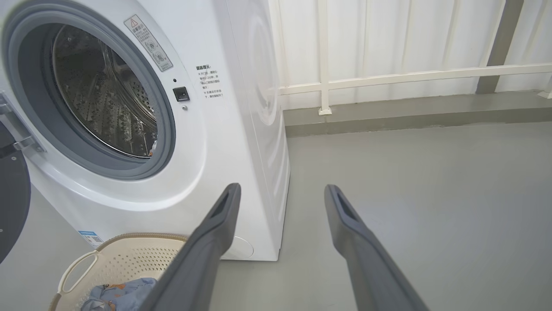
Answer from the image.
- point <139, 172> ↔ point <459, 176> distance (cm): 92.2
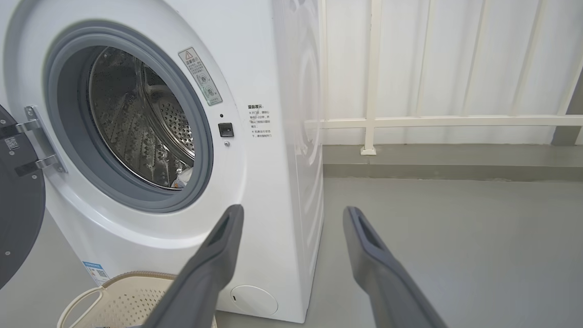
- point <431, 59> ↔ point <14, 51> distance (cm): 114.1
